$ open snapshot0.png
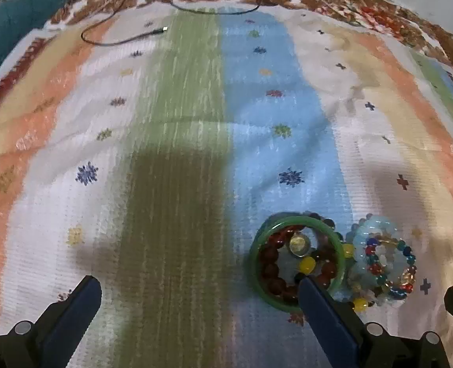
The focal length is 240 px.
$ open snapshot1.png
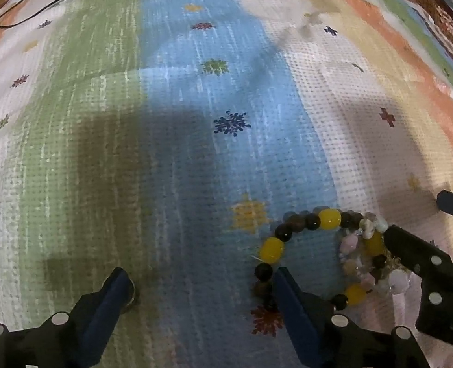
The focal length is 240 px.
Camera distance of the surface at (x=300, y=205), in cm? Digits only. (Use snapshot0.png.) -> 20.3
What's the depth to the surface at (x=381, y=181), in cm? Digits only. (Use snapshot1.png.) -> 14.8
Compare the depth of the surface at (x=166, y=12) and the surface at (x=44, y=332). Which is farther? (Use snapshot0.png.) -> surface at (x=166, y=12)
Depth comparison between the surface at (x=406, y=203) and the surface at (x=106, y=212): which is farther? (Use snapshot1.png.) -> surface at (x=406, y=203)
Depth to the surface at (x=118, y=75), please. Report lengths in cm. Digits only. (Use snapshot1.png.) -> 15.8
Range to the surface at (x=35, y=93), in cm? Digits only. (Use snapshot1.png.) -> 15.1
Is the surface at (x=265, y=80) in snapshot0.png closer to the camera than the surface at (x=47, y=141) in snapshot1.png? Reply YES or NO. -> NO
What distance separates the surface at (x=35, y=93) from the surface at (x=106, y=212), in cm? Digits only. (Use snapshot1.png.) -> 14.3
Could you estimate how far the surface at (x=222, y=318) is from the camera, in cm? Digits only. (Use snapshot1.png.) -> 10.9
